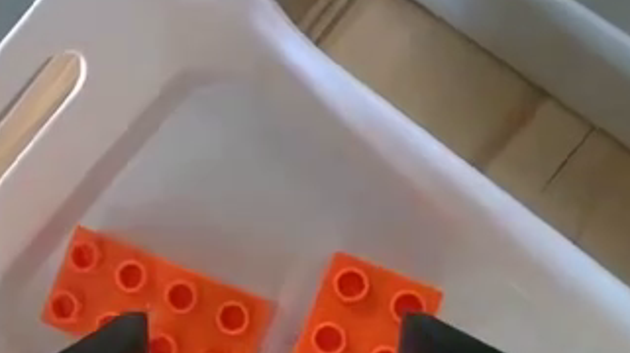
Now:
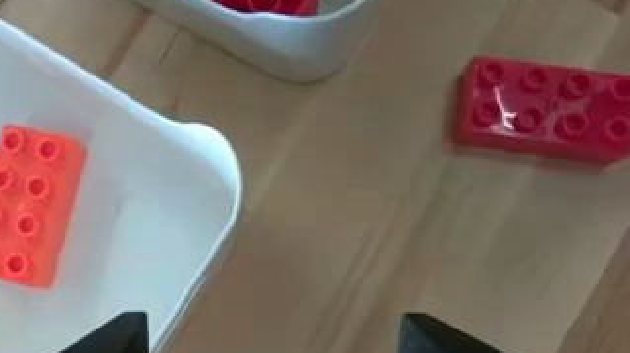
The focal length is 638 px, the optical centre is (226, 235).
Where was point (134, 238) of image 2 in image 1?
out of view
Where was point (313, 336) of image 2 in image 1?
out of view
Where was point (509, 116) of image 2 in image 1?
out of view
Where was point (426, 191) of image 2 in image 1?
out of view
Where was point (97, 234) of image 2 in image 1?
out of view
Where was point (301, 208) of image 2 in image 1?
out of view
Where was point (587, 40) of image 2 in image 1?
out of view
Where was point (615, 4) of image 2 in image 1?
out of view
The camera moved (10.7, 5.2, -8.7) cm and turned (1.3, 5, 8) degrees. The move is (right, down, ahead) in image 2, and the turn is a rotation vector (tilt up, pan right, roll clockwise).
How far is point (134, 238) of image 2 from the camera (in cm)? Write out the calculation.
Match in image 1: out of view, so can't triangulate
Depth by eye ≈ 27.3 cm
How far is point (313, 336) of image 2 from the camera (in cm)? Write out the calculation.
Match in image 1: out of view, so can't triangulate
Depth by eye ≈ 26.3 cm
